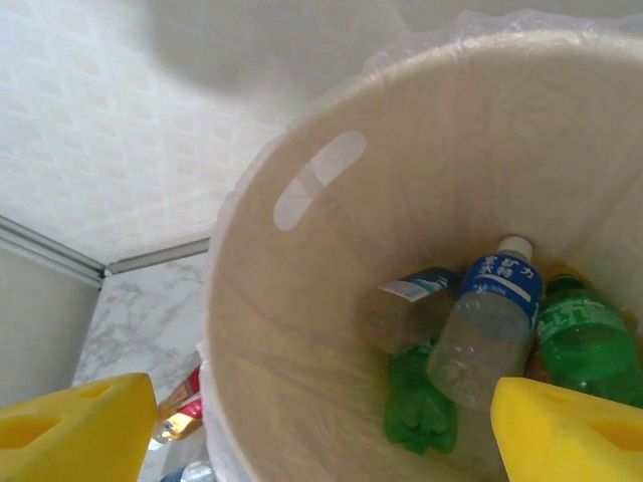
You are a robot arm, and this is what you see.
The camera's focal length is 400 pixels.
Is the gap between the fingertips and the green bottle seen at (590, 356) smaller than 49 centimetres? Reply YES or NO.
YES.

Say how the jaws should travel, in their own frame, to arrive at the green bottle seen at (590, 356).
17.9 centimetres to the right / 10.7 centimetres down / 14.0 centimetres forward.

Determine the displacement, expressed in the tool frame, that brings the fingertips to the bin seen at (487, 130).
11.3 centimetres to the right / 3.0 centimetres up / 21.3 centimetres forward.

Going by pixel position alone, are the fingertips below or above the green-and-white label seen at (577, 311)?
Below.

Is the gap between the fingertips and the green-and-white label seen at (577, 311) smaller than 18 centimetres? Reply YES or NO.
NO.

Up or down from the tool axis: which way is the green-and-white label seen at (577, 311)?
Down.

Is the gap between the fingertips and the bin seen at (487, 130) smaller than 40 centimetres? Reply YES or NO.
YES.

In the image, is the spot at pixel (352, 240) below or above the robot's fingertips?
Above.

